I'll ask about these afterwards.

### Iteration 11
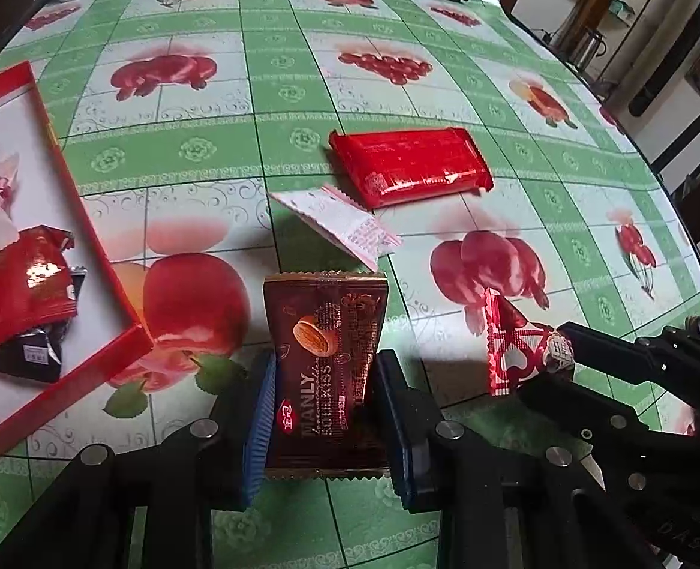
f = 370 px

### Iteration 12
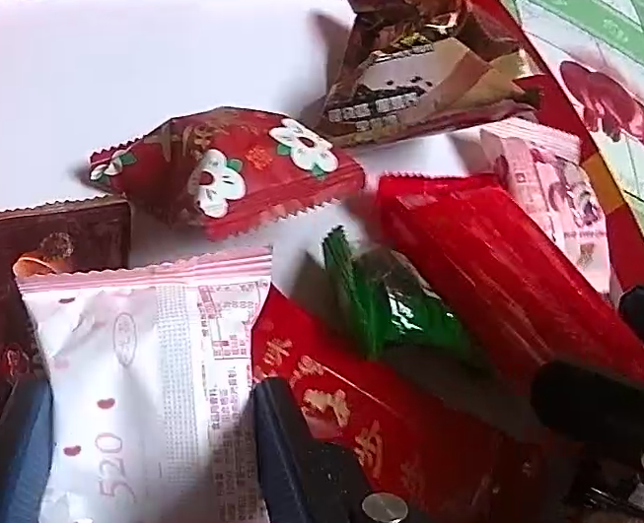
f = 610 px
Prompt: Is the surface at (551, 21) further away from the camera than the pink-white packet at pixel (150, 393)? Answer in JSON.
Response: {"result": true}

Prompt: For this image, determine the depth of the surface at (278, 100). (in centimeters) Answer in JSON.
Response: {"result_cm": 21.6}

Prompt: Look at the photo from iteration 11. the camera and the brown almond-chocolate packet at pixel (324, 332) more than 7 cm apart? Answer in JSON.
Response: {"result": true}

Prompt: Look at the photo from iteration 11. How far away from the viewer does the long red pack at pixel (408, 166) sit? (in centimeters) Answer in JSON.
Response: {"result_cm": 20.9}

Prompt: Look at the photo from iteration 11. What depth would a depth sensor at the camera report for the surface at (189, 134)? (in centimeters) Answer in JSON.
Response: {"result_cm": 20.4}

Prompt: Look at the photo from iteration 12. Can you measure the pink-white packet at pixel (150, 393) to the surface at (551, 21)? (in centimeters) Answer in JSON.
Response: {"result_cm": 35.0}

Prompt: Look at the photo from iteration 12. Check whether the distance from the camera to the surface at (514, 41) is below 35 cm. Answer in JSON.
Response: {"result": true}

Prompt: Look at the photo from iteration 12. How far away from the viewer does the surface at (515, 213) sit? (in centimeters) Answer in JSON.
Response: {"result_cm": 19.5}

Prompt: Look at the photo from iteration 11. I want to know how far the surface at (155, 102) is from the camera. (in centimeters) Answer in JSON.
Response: {"result_cm": 21.1}

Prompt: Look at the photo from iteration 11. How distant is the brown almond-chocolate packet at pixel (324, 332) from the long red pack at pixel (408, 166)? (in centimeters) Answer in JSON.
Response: {"result_cm": 13.2}

